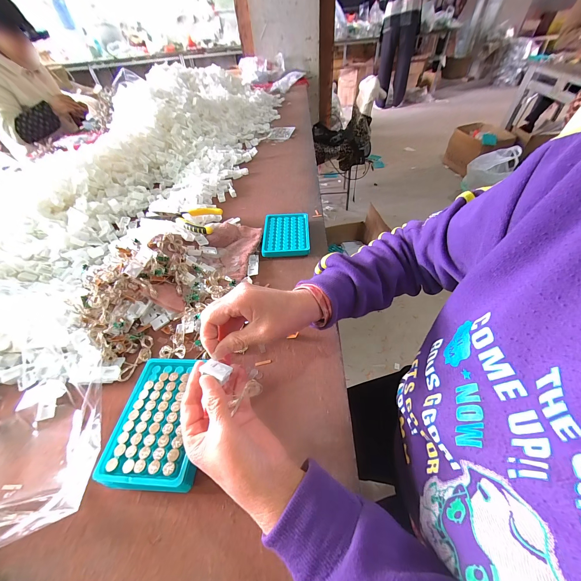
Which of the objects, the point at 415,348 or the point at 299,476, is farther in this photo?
the point at 415,348

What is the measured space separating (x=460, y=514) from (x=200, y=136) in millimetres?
1122

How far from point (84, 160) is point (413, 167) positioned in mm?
2496

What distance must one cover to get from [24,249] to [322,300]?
0.664 metres

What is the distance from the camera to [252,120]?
1.123 meters

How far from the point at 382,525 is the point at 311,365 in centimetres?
17.4

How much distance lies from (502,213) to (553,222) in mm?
42

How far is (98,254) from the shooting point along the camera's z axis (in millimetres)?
549

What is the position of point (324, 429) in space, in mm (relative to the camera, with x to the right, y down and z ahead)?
(39, 163, 295)

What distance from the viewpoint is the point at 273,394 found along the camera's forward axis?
32.2cm

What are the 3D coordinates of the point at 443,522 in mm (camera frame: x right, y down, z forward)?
(125, 189, 206)

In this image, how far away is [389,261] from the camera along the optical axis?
321 mm

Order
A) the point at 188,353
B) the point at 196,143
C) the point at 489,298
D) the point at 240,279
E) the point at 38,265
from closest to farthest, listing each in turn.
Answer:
1. the point at 489,298
2. the point at 188,353
3. the point at 240,279
4. the point at 38,265
5. the point at 196,143

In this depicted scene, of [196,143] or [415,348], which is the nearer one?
[196,143]

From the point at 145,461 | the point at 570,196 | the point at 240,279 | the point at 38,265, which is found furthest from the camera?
the point at 38,265

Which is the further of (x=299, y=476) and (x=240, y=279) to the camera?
(x=240, y=279)

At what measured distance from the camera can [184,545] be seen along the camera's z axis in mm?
241

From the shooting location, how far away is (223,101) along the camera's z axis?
41.80 inches

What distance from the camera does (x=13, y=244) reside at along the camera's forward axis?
543mm

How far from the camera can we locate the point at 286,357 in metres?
0.361

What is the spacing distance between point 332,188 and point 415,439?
217.7cm

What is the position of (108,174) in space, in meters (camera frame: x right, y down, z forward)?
(-0.516, -0.328, 0.715)

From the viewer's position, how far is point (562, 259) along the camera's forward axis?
16.0 centimetres
